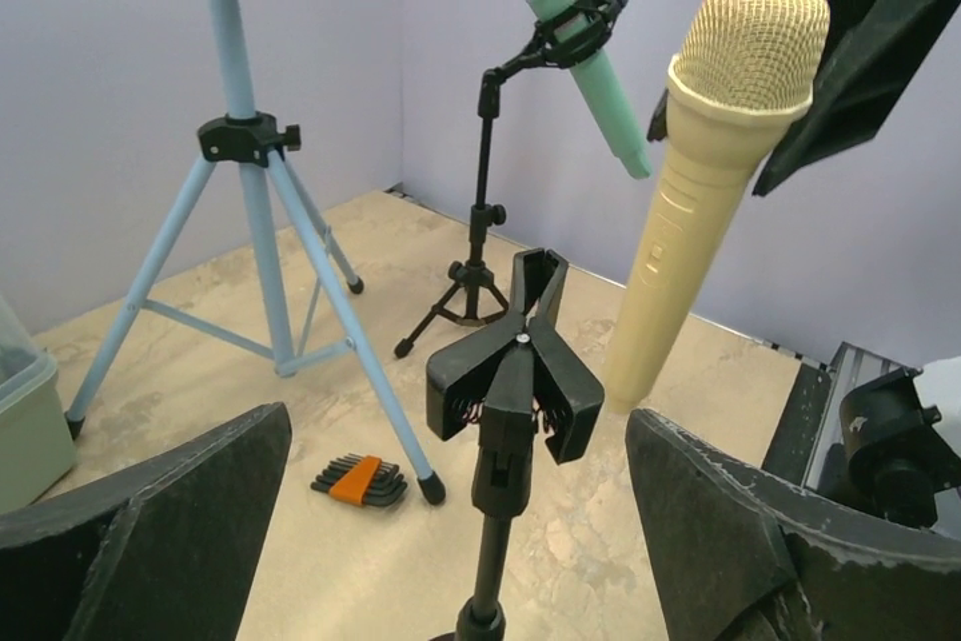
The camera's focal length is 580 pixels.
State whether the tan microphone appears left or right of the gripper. Confirmed: right.
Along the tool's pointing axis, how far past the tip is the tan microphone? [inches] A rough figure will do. The tan microphone: 4 in.
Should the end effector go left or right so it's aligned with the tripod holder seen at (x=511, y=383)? Looks like right.
